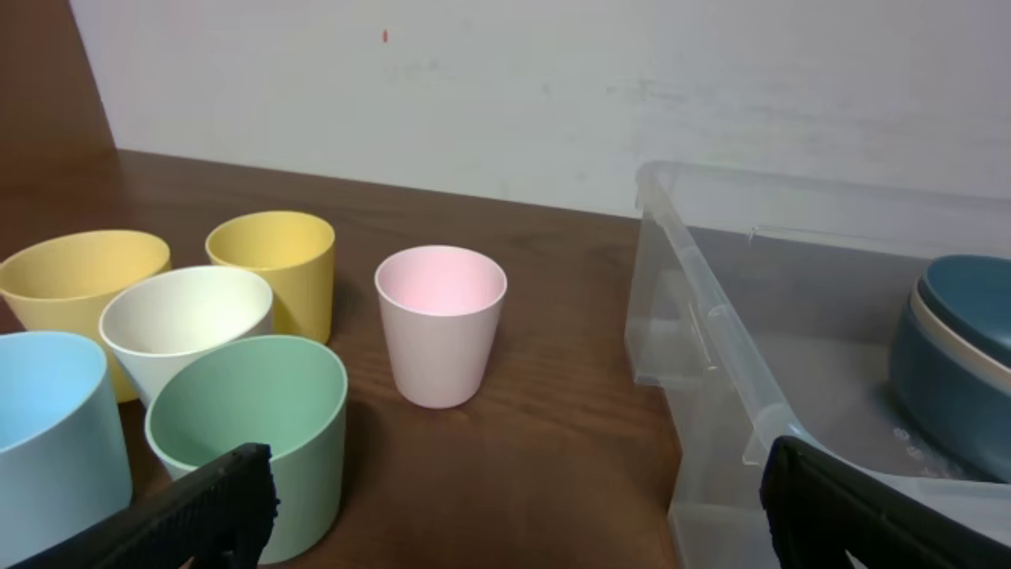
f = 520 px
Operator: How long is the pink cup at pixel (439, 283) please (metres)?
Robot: About 0.103 metres.
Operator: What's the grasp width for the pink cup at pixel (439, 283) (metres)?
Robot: About 0.067 metres.
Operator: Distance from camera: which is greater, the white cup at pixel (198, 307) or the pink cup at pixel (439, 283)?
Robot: The pink cup.
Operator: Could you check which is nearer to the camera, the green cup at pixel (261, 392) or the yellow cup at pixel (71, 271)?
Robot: The green cup.
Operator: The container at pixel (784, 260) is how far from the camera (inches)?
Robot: About 15.3 inches.
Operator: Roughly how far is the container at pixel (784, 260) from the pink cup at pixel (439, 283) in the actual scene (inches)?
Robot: About 10.2 inches.
